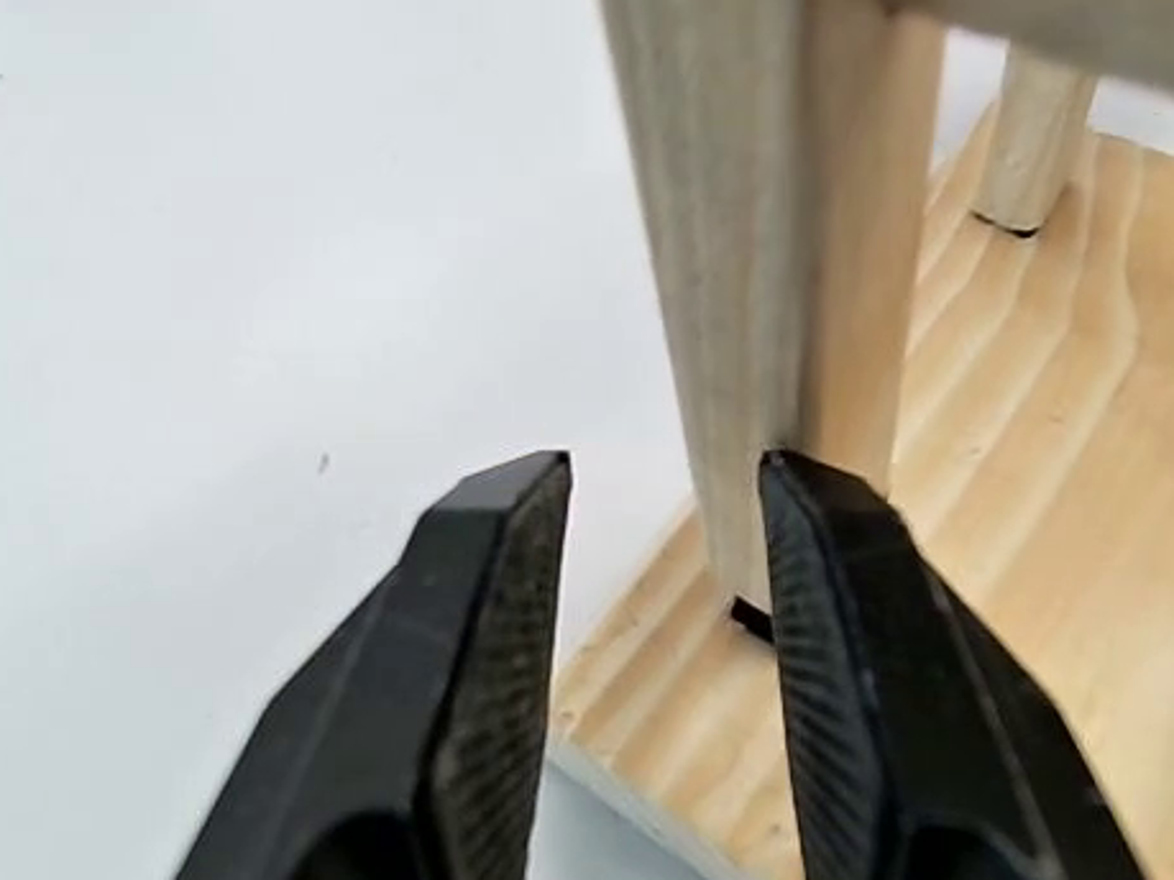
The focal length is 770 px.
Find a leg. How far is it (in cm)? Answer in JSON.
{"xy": [1044, 103], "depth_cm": 20.3}
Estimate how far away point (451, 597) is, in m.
0.066
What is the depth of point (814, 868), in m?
0.069
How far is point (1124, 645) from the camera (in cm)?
14.2
